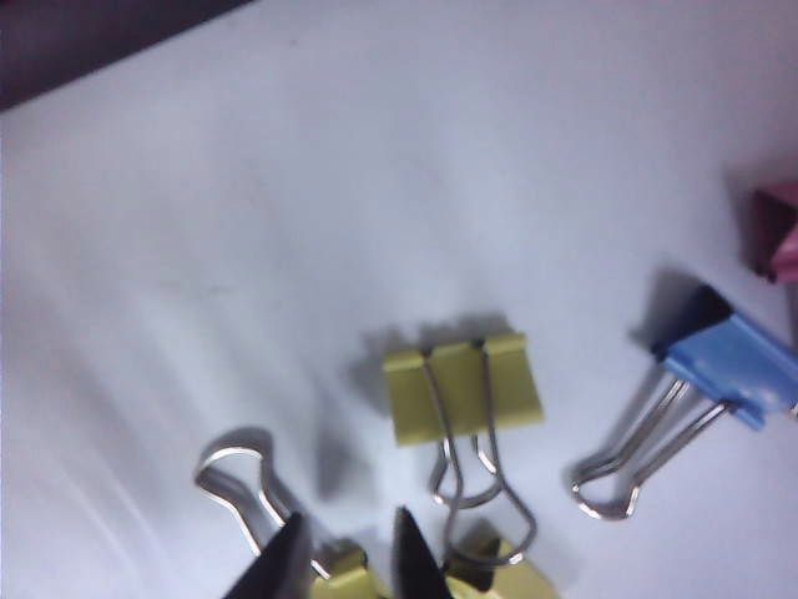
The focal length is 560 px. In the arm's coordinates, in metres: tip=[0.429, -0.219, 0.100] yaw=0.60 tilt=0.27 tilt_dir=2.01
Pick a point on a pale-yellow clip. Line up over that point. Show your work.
Pale-yellow clip: at (344, 577)
Spot straight below the gripper: (357, 488)
Error right in the picture ≈ -0.003 m
Error up in the picture ≈ -0.019 m
Picture right, in the arm's axes = (cos(yaw), sin(yaw)) = (cos(0.60), sin(0.60)) = (0.825, 0.565)
Picture up, in the arm's axes = (-sin(yaw), cos(yaw)) = (-0.565, 0.825)
Move = error right × picture right + error up × picture up = -0.003 × (0.825, 0.565) + (-0.019) × (-0.565, 0.825) = (0.008, -0.017) m
Target = tip + move = (0.429, -0.219) + (0.008, -0.017) = (0.437, -0.236) m
Distance to move = √(0.008² + (-0.017)²) = 0.019 m
Lined up before the move (within 0.02 m)? 0.019 < 0.02, so yes
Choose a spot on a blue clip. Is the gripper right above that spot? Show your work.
Blue clip: at (736, 370)
Spot straight below the gripper: (357, 488)
Error right in the picture ≈ 0.064 m
Error up in the picture ≈ 0.026 m
Picture right, in the arm's axes = (cos(yaw), sin(yaw)) = (cos(0.60), sin(0.60)) = (0.825, 0.565)
Picture up, in the arm's axes = (-sin(yaw), cos(yaw)) = (-0.565, 0.825)
Move = error right × picture right + error up × picture up = 0.064 × (0.825, 0.565) + 0.026 × (-0.565, 0.825) = (0.038, 0.058) m
Target = tip + move = (0.429, -0.219) + (0.038, 0.058) = (0.467, -0.161) m
Distance to move = √(0.038² + 0.058²) = 0.069 m
Lined up (within 0.02 m)? 0.069 ≥ 0.02, so no
